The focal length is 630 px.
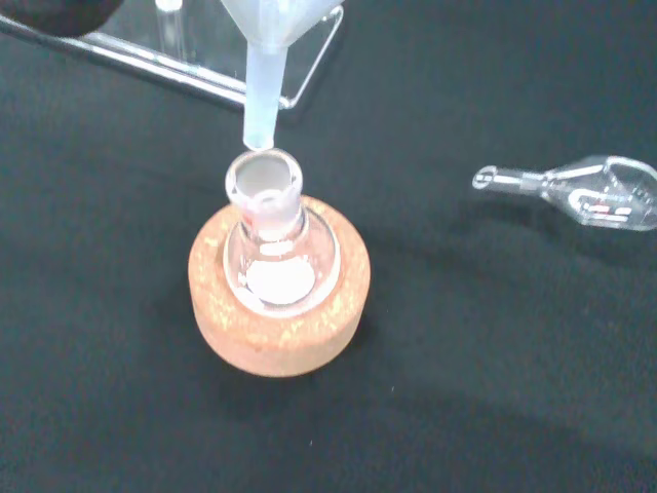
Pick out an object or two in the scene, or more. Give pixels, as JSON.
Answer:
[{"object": "cork ring", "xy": [279, 345]}, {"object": "funnel stem", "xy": [261, 97]}]

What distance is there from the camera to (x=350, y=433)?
266mm

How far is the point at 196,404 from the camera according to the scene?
0.870ft

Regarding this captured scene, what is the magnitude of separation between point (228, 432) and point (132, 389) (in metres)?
0.04

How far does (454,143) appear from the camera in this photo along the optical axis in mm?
364

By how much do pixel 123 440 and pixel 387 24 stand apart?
0.30 m

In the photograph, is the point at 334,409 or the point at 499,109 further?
the point at 499,109

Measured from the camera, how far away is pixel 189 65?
1.215 ft

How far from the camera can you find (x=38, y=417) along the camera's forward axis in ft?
0.83

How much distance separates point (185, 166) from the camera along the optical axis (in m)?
0.33

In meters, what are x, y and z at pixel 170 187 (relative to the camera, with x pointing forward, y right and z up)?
(0.323, -0.082, 0.031)

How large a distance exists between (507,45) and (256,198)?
0.27 metres

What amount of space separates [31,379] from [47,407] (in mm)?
15

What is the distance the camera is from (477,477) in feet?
0.86

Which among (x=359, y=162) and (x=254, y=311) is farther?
(x=359, y=162)

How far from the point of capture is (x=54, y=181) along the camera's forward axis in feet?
1.04

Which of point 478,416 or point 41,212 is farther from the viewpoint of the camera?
point 41,212

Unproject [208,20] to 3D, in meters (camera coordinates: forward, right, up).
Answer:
(0.393, -0.076, 0.142)
